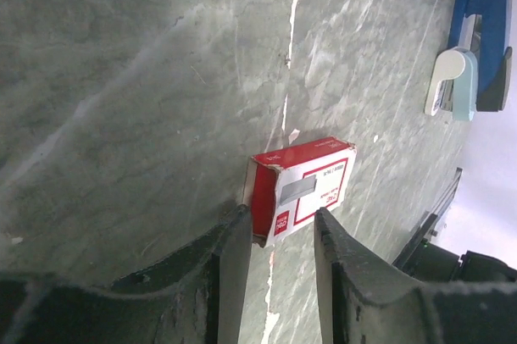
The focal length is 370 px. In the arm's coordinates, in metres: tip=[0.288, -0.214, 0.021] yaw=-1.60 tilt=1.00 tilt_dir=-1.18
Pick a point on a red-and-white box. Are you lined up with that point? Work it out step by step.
Red-and-white box: pixel (298, 174)
Spot straight below the gripper: (272, 207)
Offset right in the image ≈ 0.017 m
Offset up in the image ≈ 0.007 m
Image right, in the arm's axes = (cos(yaw), sin(yaw)) = (cos(-1.60), sin(-1.60)) = (-0.029, -1.000)
Image up, in the arm's axes = (-sin(yaw), cos(yaw)) = (1.000, -0.029)
Move = offset right × image right + offset up × image up = 0.017 × (-0.029, -1.000) + 0.007 × (1.000, -0.029) = (0.007, -0.017) m
New position = tip + move = (0.288, -0.214) + (0.007, -0.017) = (0.295, -0.231) m
Length of the move = √(0.007² + (-0.017)²) = 0.018 m
Lined up (within 0.02 m)? 0.018 < 0.02, so yes
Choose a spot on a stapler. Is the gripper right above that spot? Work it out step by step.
Stapler: pixel (478, 39)
Spot straight below the gripper: (272, 207)
Offset right in the image ≈ 0.292 m
Offset up in the image ≈ 0.024 m
Image right, in the arm's axes = (cos(yaw), sin(yaw)) = (cos(-1.60), sin(-1.60)) = (-0.029, -1.000)
Image up, in the arm's axes = (-sin(yaw), cos(yaw)) = (1.000, -0.029)
Move = offset right × image right + offset up × image up = 0.292 × (-0.029, -1.000) + 0.024 × (1.000, -0.029) = (0.016, -0.293) m
New position = tip + move = (0.288, -0.214) + (0.016, -0.293) = (0.304, -0.507) m
Length of the move = √(0.016² + (-0.293)²) = 0.293 m
Lined up (within 0.02 m)? 0.293 ≥ 0.02, so no
